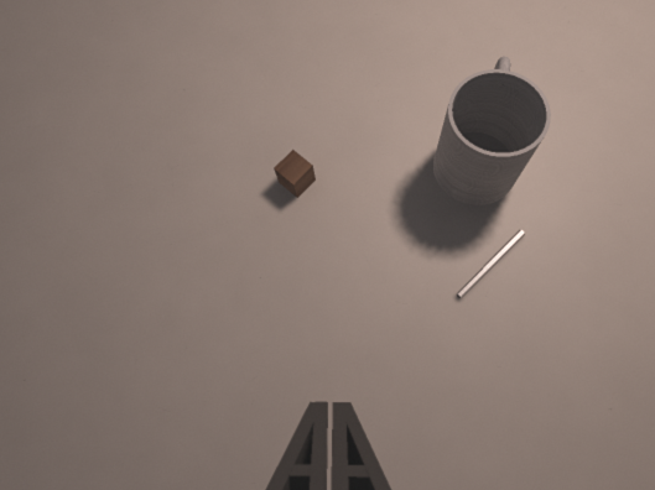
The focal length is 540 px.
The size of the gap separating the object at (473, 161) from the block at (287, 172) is 11 cm.
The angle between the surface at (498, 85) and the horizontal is 90°.
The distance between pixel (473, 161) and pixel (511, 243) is 10 cm.
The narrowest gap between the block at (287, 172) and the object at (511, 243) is 16 cm.
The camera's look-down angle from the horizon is 72°.
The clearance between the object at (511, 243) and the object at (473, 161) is 3 cm.
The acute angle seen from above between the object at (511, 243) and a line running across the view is 43°.
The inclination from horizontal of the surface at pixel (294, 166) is 0°.
